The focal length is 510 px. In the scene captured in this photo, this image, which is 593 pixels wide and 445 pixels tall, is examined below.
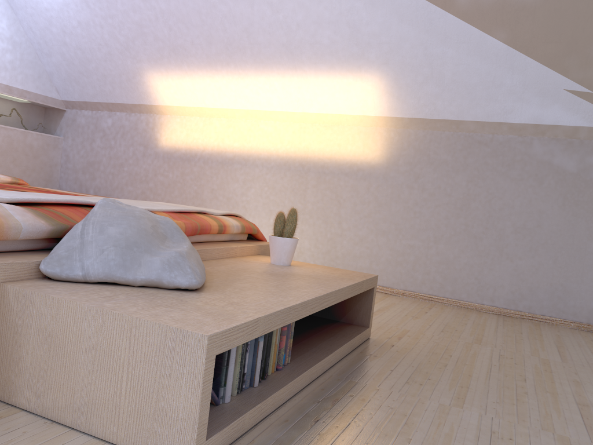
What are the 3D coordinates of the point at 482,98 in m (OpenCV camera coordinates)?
(1.24, -0.83, 3.43)

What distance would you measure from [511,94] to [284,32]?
1.60 metres

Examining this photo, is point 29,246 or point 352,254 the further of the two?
point 352,254

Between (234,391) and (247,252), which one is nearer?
(234,391)

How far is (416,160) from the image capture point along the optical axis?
3.79 m

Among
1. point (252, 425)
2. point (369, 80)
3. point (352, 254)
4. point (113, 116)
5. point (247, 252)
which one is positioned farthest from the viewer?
point (113, 116)

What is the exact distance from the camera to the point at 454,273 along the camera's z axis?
3.67 metres

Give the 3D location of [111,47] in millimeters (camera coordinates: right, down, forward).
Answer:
(-1567, -1484, 4349)

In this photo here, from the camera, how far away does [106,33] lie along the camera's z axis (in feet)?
14.0

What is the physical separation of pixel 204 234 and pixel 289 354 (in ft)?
2.88

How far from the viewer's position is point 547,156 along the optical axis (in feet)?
11.3

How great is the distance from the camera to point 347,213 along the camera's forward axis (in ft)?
13.1

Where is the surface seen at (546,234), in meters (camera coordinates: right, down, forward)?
(1.68, 0.08, 3.45)

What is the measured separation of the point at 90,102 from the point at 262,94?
192cm

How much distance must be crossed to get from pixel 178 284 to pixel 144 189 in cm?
345

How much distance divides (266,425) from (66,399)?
51 centimetres

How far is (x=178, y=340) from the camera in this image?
1.12 meters

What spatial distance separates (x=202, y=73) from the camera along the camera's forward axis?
4.17 metres

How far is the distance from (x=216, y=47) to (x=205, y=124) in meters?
0.76

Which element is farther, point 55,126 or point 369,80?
point 55,126

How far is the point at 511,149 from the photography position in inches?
139

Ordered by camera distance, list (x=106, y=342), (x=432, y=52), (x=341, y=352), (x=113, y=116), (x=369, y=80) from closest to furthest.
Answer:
(x=106, y=342), (x=341, y=352), (x=432, y=52), (x=369, y=80), (x=113, y=116)

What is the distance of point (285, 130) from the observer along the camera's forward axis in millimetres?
4199
